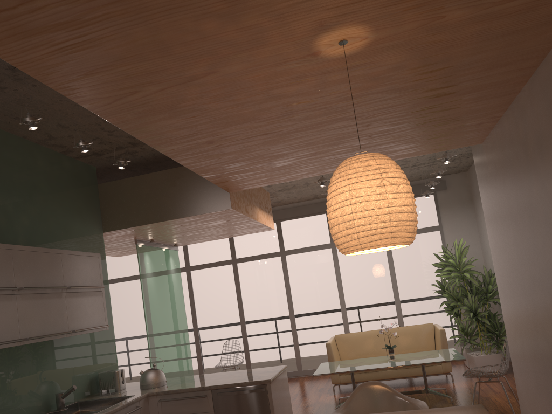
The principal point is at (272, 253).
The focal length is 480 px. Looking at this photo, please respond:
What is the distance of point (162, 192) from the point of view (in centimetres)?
533

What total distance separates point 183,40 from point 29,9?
614 millimetres

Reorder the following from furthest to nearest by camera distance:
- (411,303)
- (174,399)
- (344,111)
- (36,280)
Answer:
1. (411,303)
2. (174,399)
3. (36,280)
4. (344,111)

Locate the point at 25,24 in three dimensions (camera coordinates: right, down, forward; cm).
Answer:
(-96, -89, 184)

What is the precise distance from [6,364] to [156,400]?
132 centimetres

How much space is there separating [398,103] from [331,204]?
4.75 feet

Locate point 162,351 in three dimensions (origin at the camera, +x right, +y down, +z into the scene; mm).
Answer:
(-1502, 1344, 6491)

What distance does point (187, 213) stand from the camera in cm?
525

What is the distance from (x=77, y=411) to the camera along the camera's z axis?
14.7ft

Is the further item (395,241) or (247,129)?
(247,129)

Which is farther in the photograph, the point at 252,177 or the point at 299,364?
the point at 299,364

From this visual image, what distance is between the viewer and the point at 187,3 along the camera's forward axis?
1859 millimetres

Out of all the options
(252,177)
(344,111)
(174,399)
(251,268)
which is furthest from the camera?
(251,268)

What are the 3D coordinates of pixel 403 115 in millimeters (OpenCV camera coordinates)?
(960, -1012, 3485)

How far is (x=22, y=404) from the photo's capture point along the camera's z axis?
3.89m

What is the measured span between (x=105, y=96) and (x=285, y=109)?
1111mm

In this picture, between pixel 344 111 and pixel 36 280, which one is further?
pixel 36 280

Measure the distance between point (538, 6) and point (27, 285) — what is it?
3697mm

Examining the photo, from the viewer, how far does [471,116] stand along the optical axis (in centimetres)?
375

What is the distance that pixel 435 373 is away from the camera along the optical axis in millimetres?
6985

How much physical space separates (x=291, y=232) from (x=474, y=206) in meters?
3.43

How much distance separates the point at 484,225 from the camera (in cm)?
812

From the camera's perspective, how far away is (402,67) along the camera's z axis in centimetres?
270
